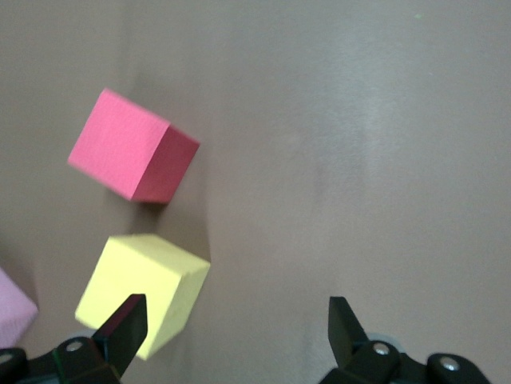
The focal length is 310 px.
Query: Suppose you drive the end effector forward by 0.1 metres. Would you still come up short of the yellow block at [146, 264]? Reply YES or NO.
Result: NO
